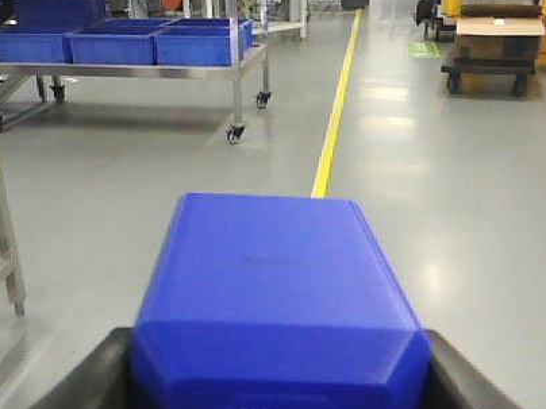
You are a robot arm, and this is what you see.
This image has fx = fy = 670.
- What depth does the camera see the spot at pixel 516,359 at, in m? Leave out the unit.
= 1.79
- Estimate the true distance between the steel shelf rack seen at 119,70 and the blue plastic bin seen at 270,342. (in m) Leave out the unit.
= 3.61
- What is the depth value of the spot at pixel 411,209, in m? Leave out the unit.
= 2.71
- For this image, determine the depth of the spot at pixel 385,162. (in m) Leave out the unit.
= 3.23
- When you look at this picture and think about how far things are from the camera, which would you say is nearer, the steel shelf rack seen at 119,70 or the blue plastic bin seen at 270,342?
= blue plastic bin
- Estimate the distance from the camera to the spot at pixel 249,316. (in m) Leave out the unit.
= 0.10
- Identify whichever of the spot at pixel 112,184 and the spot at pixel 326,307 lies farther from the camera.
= spot at pixel 112,184
